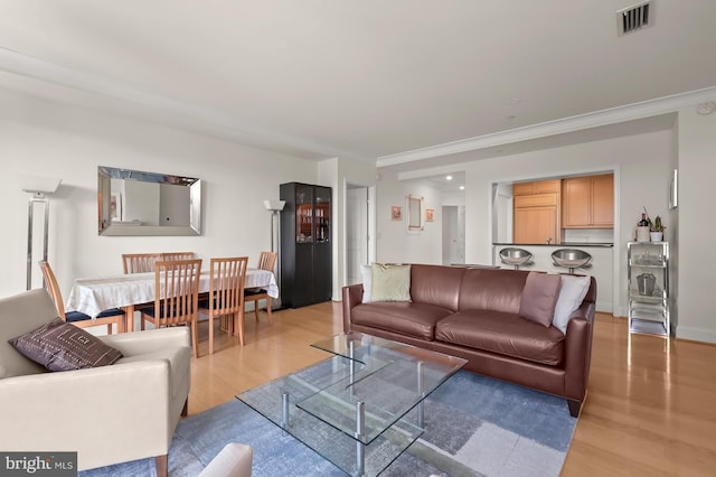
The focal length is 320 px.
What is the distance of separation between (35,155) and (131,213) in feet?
3.21

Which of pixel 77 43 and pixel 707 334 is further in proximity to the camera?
pixel 707 334

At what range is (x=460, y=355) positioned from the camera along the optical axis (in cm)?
253

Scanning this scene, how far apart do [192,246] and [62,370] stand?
307cm

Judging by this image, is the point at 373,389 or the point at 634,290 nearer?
the point at 373,389

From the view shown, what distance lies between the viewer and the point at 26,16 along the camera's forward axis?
7.18ft

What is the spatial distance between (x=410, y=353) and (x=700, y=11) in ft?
9.80

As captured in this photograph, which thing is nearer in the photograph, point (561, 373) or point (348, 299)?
point (561, 373)

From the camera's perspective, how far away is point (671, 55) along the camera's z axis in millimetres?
2658

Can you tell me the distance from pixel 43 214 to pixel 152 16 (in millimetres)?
2479

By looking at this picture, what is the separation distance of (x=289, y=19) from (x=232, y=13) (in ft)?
1.22

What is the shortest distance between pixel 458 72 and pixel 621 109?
2288 mm

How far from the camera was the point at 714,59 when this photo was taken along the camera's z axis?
108 inches

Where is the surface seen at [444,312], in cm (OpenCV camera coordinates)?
(80, 69, 299)

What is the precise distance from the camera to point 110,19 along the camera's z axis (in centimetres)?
222

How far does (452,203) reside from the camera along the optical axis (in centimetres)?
952

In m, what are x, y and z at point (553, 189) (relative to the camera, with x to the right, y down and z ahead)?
(3.85, -0.96, 6.40)

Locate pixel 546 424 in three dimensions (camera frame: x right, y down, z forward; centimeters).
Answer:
(114, 113, 197)

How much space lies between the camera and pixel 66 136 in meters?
3.43

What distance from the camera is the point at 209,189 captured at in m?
4.55

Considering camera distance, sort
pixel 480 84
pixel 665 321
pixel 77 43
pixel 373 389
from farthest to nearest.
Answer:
pixel 665 321, pixel 480 84, pixel 77 43, pixel 373 389

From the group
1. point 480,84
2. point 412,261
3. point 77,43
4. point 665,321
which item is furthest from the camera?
point 412,261

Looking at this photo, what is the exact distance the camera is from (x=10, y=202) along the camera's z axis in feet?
10.3
